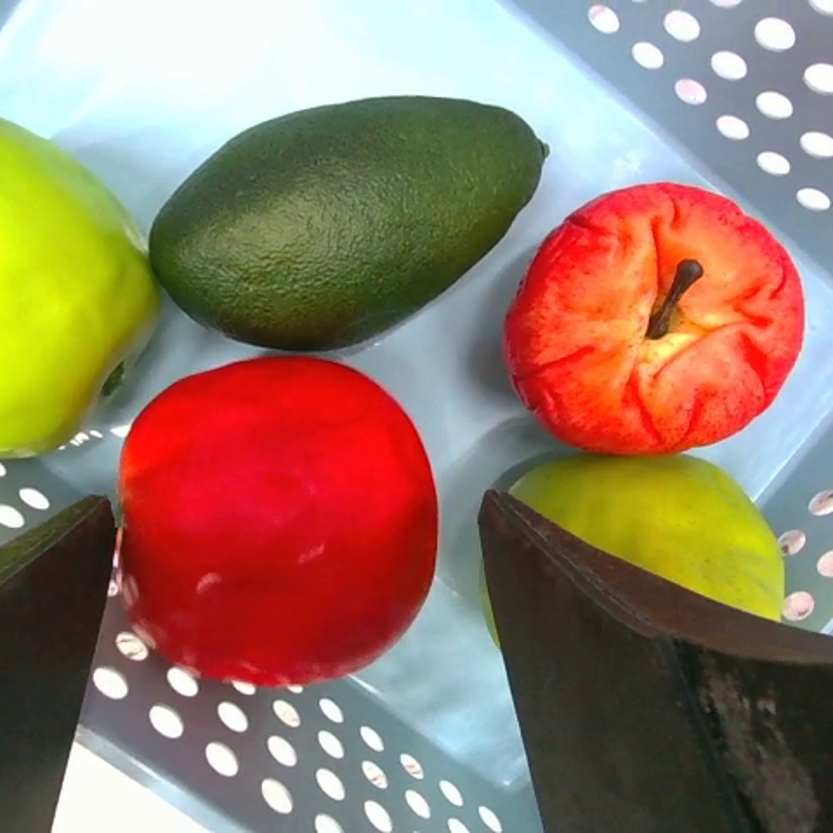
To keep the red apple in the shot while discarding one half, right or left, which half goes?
left
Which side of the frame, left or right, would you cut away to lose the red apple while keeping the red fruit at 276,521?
right
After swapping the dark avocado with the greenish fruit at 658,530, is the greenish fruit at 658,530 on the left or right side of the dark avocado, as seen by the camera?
left
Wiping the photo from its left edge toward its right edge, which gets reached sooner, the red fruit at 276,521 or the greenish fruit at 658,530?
the red fruit
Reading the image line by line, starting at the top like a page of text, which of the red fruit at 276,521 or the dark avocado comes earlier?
the dark avocado
